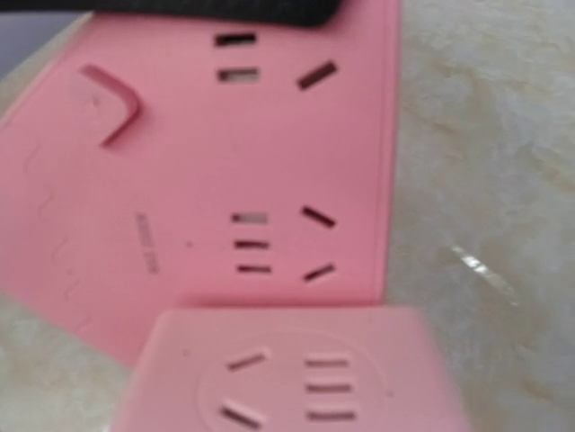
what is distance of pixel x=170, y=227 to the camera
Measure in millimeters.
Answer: 94
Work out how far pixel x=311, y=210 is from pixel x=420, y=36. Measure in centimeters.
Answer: 32.3
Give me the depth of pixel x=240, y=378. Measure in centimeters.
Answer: 7.4
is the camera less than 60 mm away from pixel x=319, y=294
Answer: no
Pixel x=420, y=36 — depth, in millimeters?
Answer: 356
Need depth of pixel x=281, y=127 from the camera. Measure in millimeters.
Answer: 81
